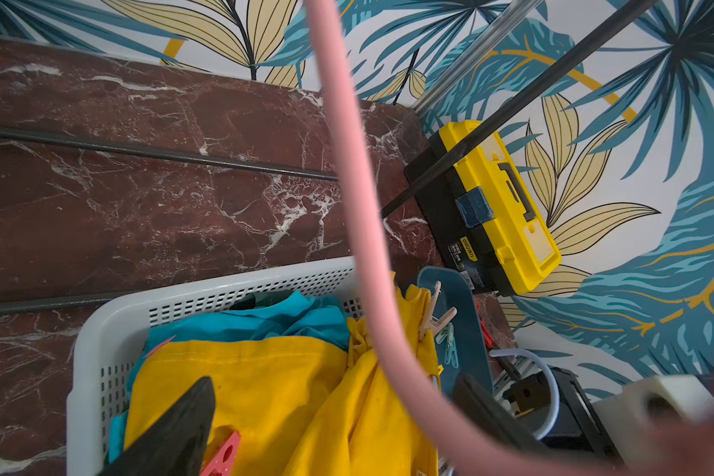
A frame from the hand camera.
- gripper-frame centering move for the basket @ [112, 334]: left 19.5 cm and down 9.7 cm
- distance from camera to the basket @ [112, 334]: 24.1 cm
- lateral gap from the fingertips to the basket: left 19.5 cm
